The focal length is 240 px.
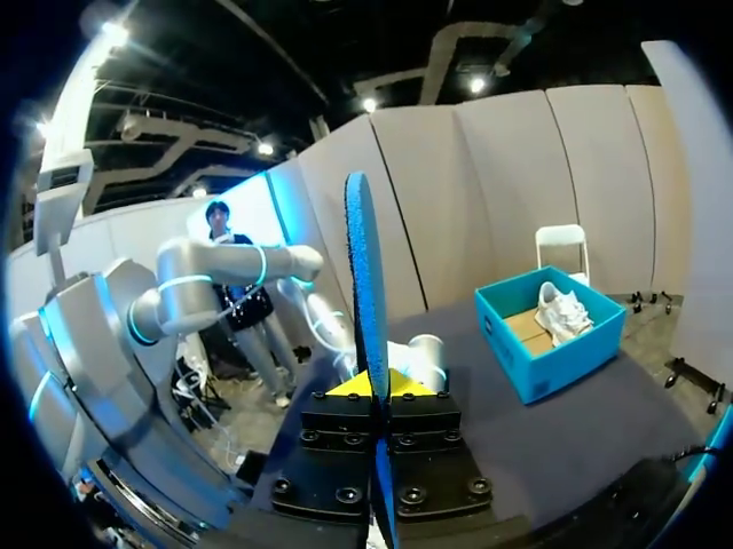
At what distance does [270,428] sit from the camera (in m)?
1.481

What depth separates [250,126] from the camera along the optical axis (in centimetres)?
359.2

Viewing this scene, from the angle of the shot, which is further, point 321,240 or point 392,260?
point 321,240

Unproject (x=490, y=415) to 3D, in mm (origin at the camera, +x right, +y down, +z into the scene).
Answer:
(238, 297, 433)

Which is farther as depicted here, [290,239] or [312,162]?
[290,239]

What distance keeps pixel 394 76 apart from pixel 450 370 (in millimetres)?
5227

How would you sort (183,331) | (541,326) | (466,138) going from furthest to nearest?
(466,138) → (541,326) → (183,331)

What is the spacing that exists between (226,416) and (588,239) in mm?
3560

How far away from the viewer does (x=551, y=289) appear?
0.597 metres

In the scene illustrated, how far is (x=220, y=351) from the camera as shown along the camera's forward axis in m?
2.487

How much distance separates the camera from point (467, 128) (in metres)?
1.538

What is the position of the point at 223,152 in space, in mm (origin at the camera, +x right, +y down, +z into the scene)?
(-3405, -2762, 3790)

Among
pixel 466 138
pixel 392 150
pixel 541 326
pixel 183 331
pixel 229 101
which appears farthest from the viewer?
pixel 229 101

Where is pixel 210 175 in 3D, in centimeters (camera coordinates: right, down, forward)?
(-370.0, -227.1, 382.0)

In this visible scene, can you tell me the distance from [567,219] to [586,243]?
0.262 m

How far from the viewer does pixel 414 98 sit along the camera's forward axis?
3.974 meters

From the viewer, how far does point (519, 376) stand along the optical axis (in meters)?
0.441

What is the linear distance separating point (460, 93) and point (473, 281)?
15.108 ft

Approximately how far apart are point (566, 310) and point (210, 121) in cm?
516.4

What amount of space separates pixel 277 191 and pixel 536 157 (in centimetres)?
215.8

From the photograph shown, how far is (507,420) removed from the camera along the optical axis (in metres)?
0.402

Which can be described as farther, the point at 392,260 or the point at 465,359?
the point at 392,260

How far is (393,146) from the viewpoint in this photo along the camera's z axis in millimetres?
1461
